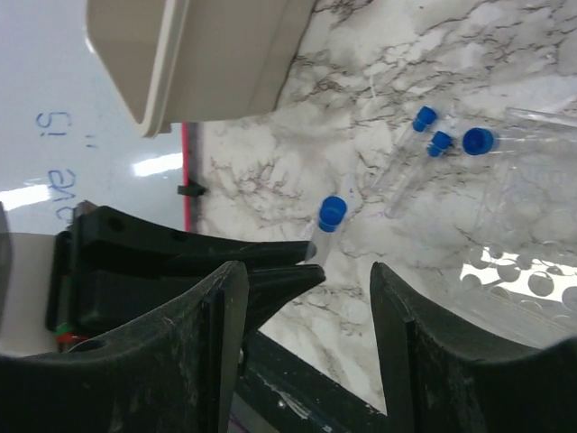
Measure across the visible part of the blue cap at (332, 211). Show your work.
Real size ≈ 1.9 cm
Edge pixels: (324, 231), (338, 197)
Size in pixels = √((338 - 324)² + (231 - 197)²) = 37 px
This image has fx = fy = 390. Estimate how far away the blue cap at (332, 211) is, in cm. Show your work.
Depth = focal length · real size / size in pixels = 390 · 1.9 / 37 = 20.0 cm
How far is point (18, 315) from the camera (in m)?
0.16
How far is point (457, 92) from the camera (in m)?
0.28
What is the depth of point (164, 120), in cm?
33.8
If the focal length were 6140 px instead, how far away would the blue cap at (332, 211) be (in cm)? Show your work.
Depth = focal length · real size / size in pixels = 6140 · 1.9 / 37 = 315.3 cm
